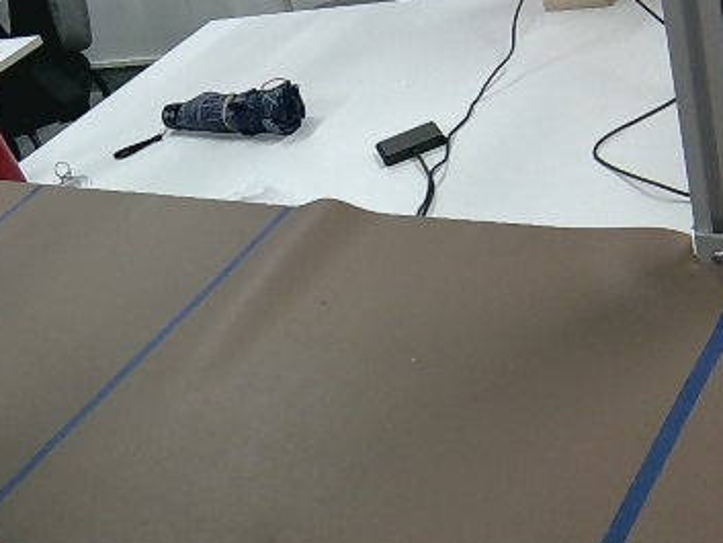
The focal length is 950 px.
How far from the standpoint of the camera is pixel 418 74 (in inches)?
49.90

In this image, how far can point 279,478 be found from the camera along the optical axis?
57.9 centimetres

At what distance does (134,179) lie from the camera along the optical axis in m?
1.284

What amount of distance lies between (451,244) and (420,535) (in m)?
0.271

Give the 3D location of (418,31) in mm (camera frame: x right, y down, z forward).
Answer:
(81, -347, 1388)

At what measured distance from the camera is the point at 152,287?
81.6cm

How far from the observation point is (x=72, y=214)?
1002mm

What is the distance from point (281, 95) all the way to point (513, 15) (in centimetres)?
34.5

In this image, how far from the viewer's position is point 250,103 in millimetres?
1253

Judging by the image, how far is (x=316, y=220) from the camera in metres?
0.816

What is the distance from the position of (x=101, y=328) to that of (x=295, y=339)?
20.0 cm

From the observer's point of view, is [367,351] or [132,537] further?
[367,351]

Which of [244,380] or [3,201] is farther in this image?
[3,201]

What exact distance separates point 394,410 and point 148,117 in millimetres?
997

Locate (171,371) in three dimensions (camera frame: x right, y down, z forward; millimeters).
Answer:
(-144, 76, 704)

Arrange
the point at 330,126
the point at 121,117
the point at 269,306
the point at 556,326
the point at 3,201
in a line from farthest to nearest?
the point at 121,117 → the point at 330,126 → the point at 3,201 → the point at 269,306 → the point at 556,326

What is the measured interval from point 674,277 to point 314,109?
0.745m

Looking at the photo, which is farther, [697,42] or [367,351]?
[367,351]

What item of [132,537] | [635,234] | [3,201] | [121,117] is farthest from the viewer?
[121,117]

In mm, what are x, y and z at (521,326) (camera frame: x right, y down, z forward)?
(102, 36, 627)

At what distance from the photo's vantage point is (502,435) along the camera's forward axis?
555 mm

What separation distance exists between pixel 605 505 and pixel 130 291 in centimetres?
47.2

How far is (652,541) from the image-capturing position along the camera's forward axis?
18.57 inches
